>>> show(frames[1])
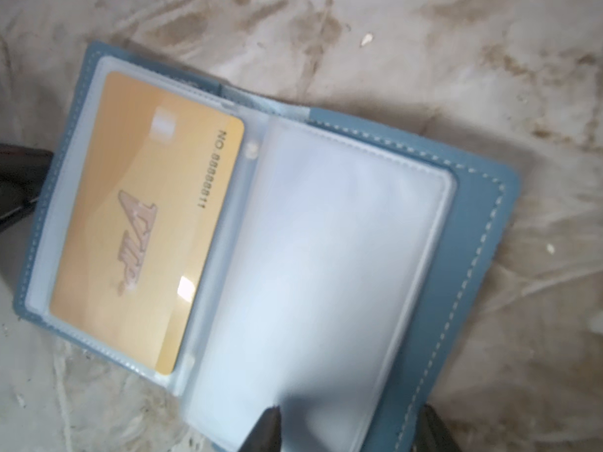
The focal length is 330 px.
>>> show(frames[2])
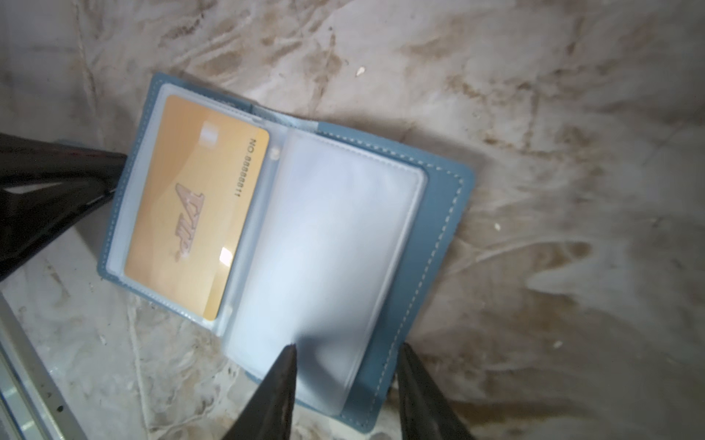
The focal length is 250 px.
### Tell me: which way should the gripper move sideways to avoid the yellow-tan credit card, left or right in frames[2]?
right

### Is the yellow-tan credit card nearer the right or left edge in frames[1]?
left

